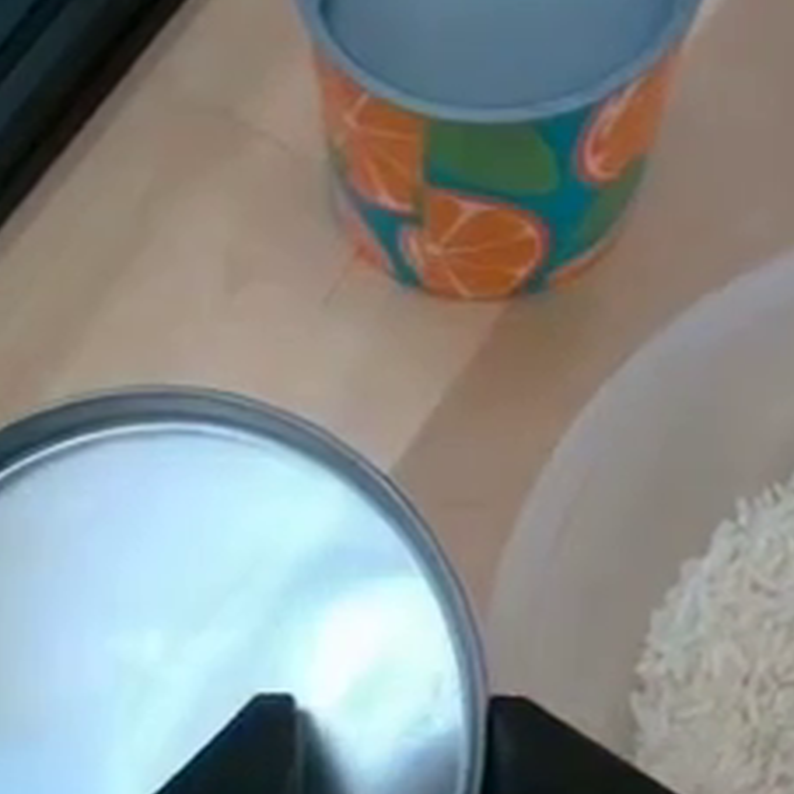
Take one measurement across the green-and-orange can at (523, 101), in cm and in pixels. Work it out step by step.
True size ≈ 5.5 cm
Edges: (323, 101), (666, 101)
Size in the image = 666 - 323 = 343 px
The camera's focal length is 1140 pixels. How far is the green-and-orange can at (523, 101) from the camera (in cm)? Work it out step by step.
Distance = focal length * true size / size in the image = 1140 * 5.5 / 343 = 18.3 cm
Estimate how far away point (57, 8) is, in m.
0.229
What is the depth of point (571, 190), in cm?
18.7
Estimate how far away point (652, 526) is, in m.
0.183
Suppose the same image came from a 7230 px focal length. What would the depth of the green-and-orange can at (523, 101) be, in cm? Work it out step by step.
Distance = focal length * true size / size in the image = 7230 * 5.5 / 343 = 115.9 cm
